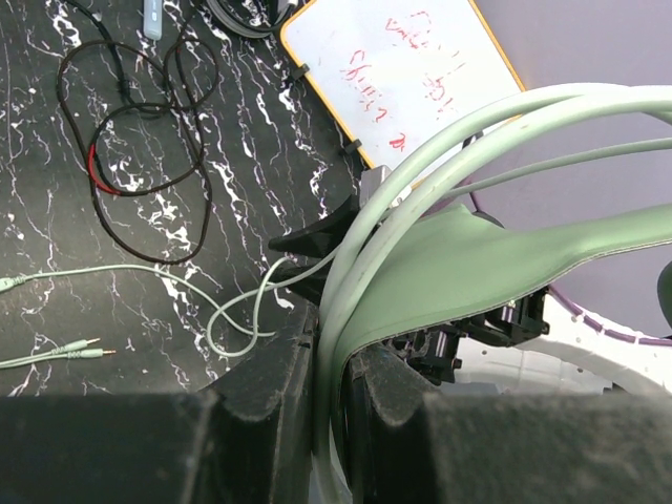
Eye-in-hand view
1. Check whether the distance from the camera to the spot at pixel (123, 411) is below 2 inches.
yes
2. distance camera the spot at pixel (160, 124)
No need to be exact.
Roughly 24 inches.
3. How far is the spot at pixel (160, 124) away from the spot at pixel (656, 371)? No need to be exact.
Best guess: 26 inches.
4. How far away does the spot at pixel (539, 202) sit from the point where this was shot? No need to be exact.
The camera is 31 inches from the spot at pixel (539, 202).
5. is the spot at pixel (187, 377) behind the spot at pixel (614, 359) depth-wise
yes
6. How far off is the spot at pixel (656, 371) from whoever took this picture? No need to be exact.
About 19 inches.
